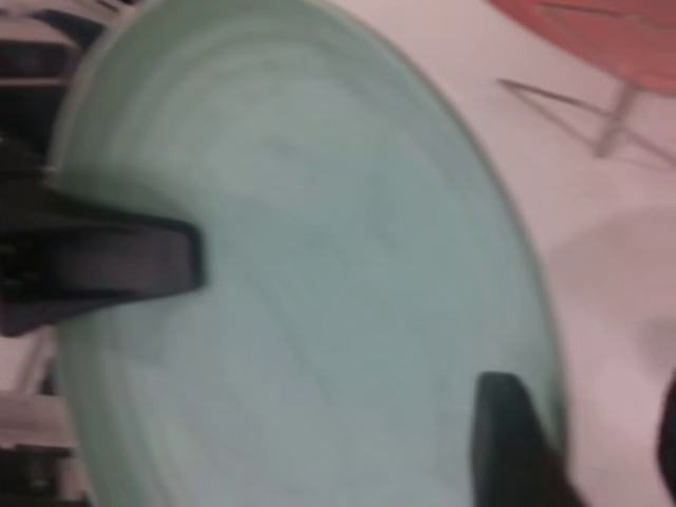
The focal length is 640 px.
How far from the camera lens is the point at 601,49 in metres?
0.358

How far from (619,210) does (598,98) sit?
70 mm

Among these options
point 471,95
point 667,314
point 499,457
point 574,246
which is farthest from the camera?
point 471,95

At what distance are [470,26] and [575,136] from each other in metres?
0.145

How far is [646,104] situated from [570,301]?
10.9 centimetres

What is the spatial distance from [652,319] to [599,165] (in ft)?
0.299

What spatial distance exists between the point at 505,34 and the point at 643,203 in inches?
6.73

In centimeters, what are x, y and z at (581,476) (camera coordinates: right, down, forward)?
(12.0, 10.5, 31.1)

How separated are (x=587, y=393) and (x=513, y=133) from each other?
17.0 centimetres

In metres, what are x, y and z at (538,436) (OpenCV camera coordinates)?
(0.032, 0.027, 0.100)

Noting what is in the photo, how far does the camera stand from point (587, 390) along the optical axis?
1.052 ft

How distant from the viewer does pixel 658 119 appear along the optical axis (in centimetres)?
32.7

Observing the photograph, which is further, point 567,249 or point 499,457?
point 567,249

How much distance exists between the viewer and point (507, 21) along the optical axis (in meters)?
0.433

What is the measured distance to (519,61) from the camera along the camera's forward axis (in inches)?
16.48

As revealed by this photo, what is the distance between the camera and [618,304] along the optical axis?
31.9cm

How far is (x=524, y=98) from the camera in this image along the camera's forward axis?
0.406 metres

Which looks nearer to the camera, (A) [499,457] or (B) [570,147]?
(A) [499,457]

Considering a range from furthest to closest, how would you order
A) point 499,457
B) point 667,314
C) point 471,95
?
1. point 471,95
2. point 667,314
3. point 499,457

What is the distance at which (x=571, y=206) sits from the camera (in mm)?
356

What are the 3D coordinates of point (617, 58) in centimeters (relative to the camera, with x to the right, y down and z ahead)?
(15.3, -10.8, 34.9)

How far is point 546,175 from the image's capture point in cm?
37.6
